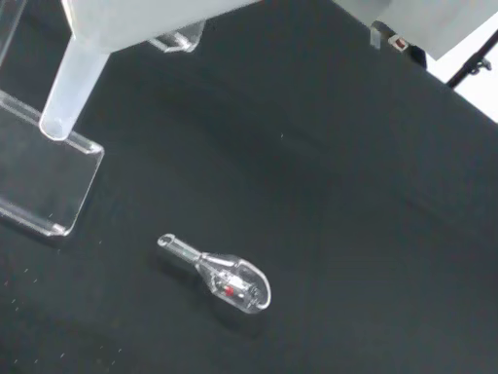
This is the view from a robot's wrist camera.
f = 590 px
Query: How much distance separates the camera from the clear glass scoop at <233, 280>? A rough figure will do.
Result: It's 0.49 m away.
